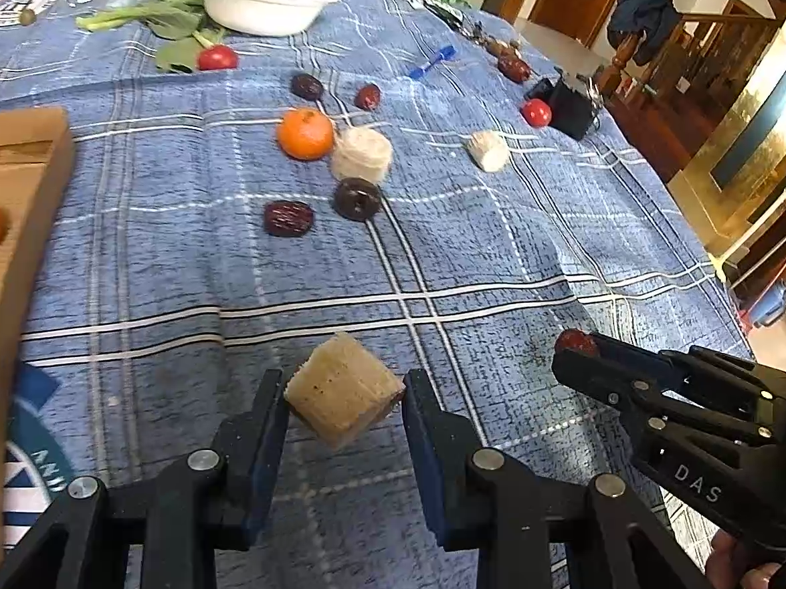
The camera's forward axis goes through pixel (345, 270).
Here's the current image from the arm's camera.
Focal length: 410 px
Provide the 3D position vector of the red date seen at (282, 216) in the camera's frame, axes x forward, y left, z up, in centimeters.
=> (20.8, 3.3, 2.9)
